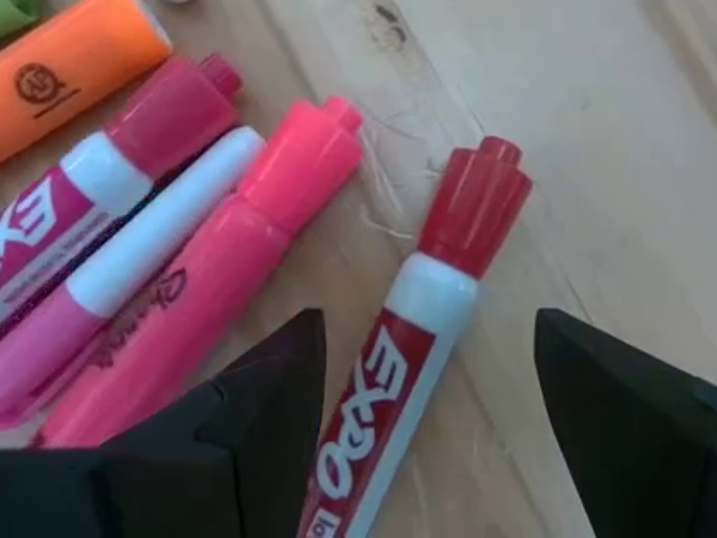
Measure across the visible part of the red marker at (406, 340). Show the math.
Real size ≈ 1.6 cm
Edges: (373, 325), (447, 359)
Apparent size = √((447 - 373)² + (359 - 325)²) = 81 px
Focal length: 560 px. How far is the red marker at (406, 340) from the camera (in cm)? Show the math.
Distance from the camera = focal length × real size / apparent size = 560 × 1.6 / 81 = 11.1 cm
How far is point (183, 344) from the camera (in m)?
0.111
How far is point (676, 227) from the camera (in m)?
0.127
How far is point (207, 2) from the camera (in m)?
0.130
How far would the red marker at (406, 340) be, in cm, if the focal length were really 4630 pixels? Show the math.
Distance from the camera = focal length × real size / apparent size = 4630 × 1.6 / 81 = 91.5 cm
